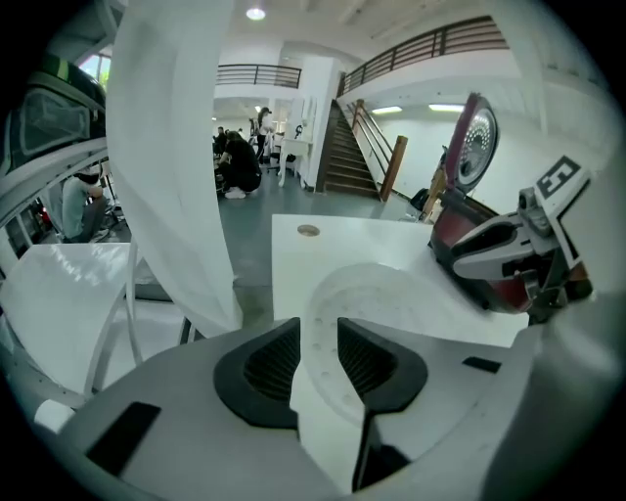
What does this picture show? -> It shows a wide-angle gripper view of a white table with a red appliance on it, in a large room with stairs and people in the background.
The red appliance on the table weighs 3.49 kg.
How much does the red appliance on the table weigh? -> The red appliance weighs 3.49 kg.
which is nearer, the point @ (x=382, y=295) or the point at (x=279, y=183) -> the point @ (x=382, y=295)
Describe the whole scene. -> A gripper with black ribbed fingers points at a white table, where a red appliance stands on the right beside a second gripper carrying a black-and-white marker. Behind the table is a large indoor space with a grey-green floor, a staircase and an upper level with railings. Several people are in the background, and white sheeting hangs on the left.
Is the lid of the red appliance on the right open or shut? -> It is open.
